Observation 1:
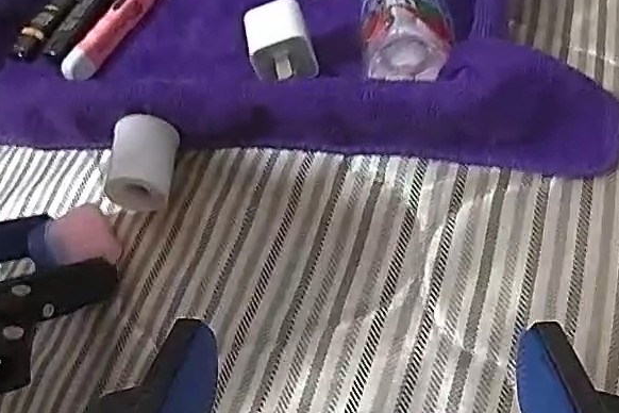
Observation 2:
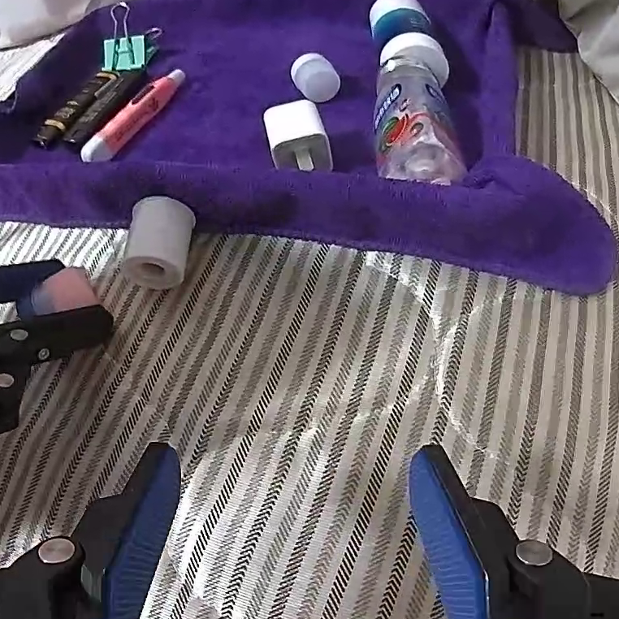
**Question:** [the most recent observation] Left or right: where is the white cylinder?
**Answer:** left

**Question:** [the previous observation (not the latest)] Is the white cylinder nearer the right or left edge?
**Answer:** left

